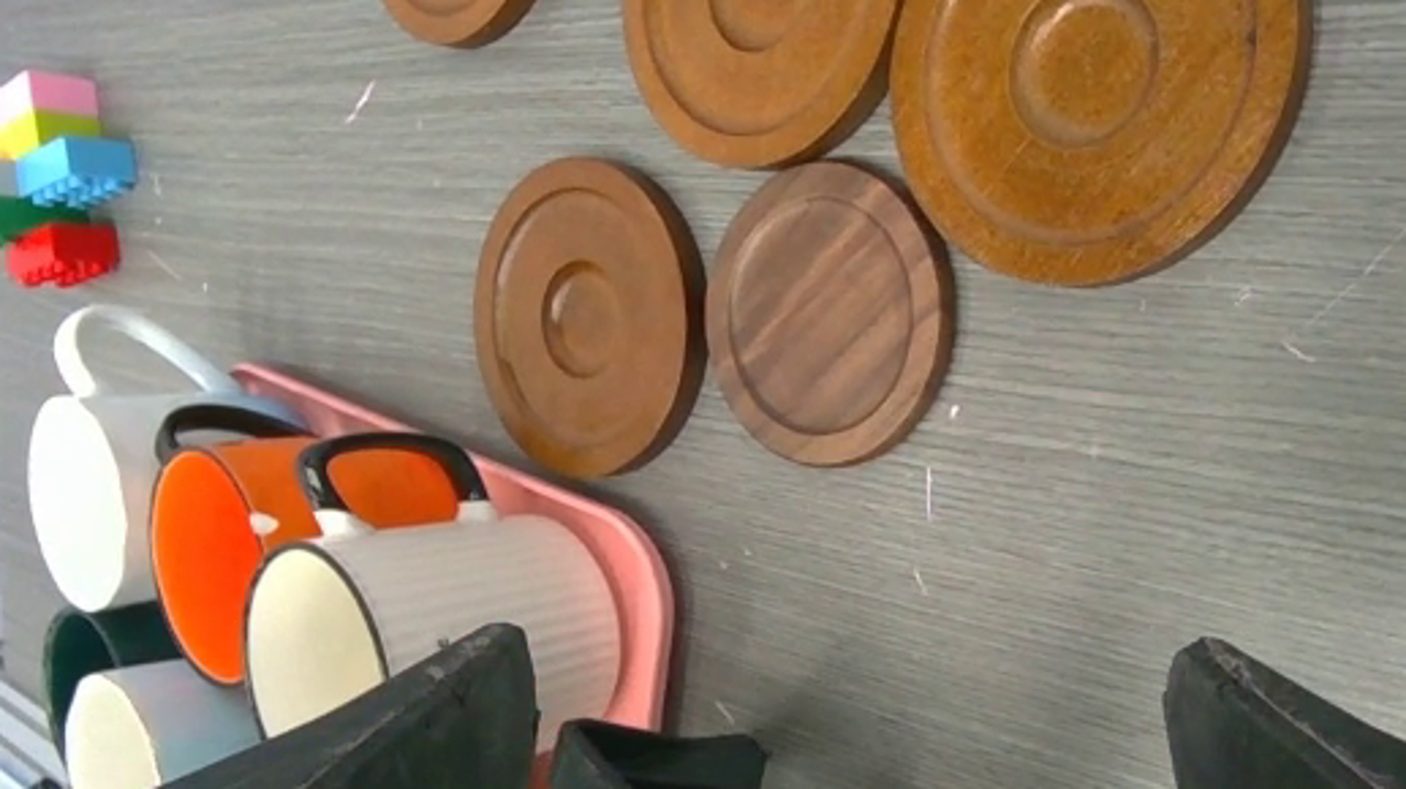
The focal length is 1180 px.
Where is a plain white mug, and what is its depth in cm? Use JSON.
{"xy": [371, 594], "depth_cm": 34.6}
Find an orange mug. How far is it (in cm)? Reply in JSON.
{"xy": [227, 501], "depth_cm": 40.9}
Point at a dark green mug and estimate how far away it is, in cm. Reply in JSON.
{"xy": [104, 638], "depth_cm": 47.6}
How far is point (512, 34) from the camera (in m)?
0.422
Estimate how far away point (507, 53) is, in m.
0.425
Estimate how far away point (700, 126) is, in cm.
36.2
